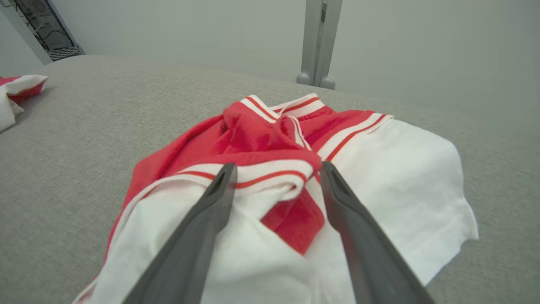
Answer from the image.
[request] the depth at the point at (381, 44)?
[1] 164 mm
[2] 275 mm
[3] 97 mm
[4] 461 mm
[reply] 4
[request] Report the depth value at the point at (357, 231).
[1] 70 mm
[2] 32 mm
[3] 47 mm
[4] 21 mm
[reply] 1
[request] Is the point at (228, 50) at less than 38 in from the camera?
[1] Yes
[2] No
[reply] 1
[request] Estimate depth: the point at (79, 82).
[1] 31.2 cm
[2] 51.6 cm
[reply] 1
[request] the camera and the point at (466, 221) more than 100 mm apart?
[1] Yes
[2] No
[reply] 1
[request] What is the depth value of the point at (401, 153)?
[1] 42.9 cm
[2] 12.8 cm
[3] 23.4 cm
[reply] 2
